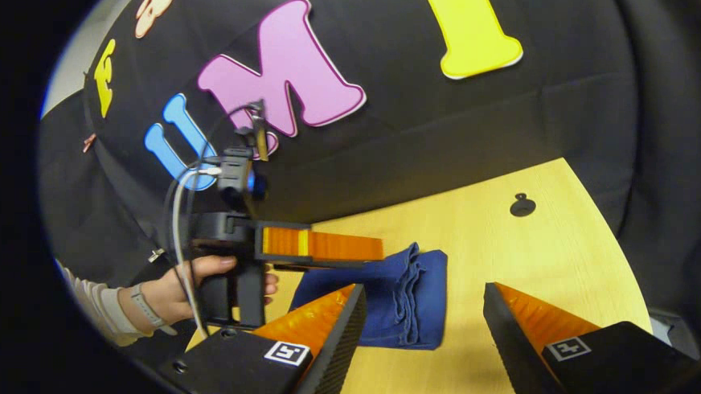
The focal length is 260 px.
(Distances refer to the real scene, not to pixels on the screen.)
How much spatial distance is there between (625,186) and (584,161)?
21.8 centimetres

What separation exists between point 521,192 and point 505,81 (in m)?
0.27

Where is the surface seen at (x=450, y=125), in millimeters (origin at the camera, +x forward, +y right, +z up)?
(475, 200, 167)

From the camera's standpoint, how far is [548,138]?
428mm

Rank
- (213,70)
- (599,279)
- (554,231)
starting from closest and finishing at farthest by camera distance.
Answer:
(599,279)
(554,231)
(213,70)

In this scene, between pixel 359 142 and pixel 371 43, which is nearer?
pixel 371 43

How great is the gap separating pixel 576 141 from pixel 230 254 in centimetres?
69.7

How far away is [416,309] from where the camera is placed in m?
0.38

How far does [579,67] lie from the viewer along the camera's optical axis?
297 millimetres

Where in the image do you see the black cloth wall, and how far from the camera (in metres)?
(461, 121), 0.462 metres

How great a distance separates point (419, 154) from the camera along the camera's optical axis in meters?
0.54

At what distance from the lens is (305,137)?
56.6 cm

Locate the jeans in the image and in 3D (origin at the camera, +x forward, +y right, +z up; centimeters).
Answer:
[397,297], at (41.3, 7.2, -20.1)

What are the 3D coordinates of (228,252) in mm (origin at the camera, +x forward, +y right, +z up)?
(275, -147, -75)

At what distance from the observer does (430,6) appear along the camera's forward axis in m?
0.33

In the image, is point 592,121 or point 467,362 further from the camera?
point 592,121

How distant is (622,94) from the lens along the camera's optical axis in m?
0.28

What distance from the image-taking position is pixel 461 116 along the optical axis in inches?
18.01

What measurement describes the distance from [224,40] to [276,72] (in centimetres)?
18.8
